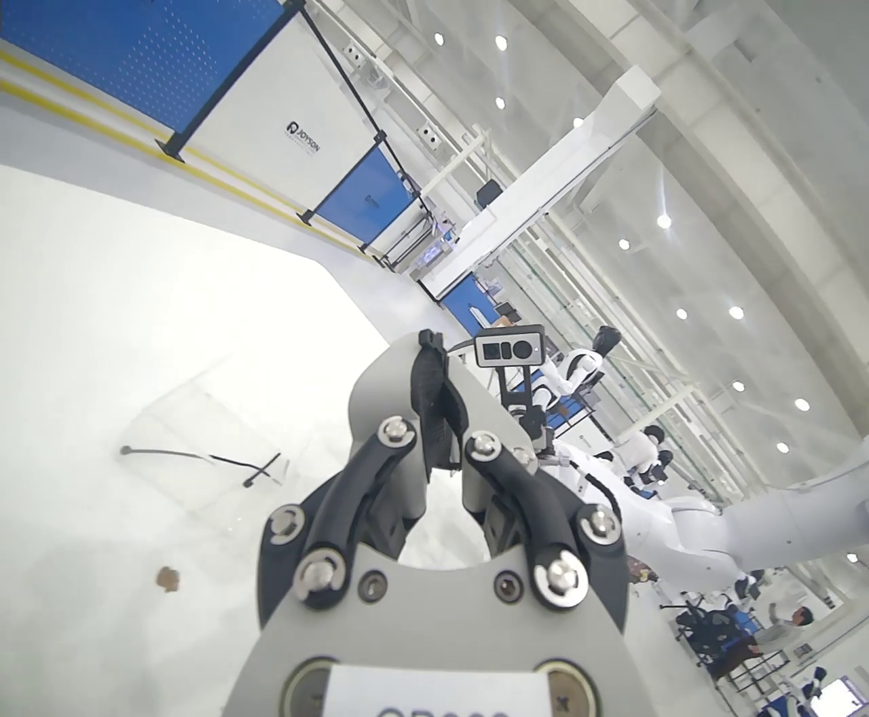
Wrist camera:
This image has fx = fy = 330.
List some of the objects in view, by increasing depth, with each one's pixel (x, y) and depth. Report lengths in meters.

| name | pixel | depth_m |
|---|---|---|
| brown piece | [168, 578] | 0.163 |
| white partition panel | [286, 124] | 2.251 |
| blue partition panel | [373, 195] | 3.610 |

